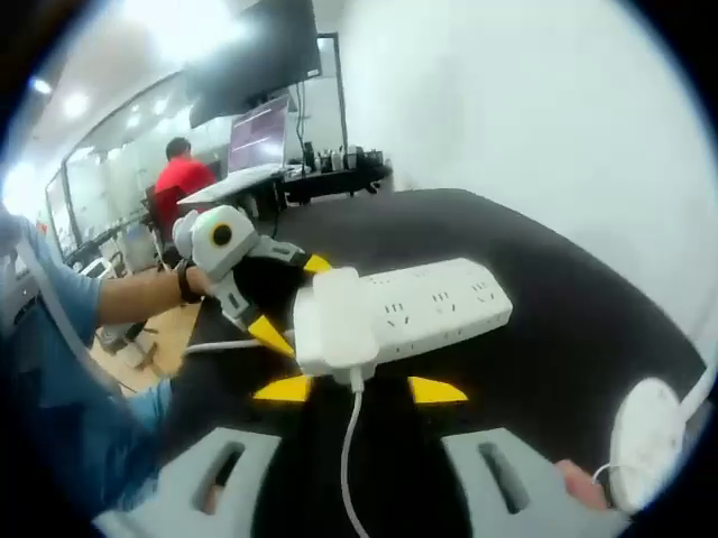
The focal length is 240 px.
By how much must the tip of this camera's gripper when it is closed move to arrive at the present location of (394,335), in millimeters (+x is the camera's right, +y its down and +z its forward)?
(15, -4, 54)

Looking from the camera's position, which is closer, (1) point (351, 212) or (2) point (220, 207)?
(2) point (220, 207)

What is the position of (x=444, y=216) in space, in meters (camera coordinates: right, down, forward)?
(0.180, -0.117, 0.482)

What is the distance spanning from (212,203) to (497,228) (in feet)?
2.021

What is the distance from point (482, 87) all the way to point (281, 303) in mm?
751

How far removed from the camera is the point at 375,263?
0.331 m

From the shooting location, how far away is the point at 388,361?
18.8cm

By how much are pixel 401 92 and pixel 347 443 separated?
4.266 feet

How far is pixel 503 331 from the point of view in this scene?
198 mm

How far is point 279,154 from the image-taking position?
581 millimetres

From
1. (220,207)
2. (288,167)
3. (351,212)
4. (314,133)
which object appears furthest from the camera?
(314,133)

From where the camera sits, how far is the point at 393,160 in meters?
1.257

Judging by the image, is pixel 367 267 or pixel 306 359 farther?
pixel 367 267

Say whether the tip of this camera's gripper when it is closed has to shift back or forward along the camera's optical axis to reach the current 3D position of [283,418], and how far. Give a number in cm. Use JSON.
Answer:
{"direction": "back", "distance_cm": 5.7}

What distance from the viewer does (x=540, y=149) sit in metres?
0.381

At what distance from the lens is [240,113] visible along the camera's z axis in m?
0.643

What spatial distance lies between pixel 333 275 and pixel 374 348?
6.3cm

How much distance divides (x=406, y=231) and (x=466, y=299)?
0.243m

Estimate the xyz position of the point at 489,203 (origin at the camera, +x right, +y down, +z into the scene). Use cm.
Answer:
(35.6, -18.8, 57.3)

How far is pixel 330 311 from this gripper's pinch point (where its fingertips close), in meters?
0.046

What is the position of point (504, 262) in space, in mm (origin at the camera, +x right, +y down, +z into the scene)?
(209, -12, 304)

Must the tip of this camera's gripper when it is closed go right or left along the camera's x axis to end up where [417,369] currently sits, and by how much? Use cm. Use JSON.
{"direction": "right", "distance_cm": 3.5}

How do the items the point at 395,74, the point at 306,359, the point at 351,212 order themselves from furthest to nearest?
1. the point at 395,74
2. the point at 351,212
3. the point at 306,359

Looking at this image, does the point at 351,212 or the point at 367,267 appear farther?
the point at 351,212

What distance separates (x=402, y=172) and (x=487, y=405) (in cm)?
122.5

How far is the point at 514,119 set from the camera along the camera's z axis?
41.6 cm

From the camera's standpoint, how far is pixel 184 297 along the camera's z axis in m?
0.265
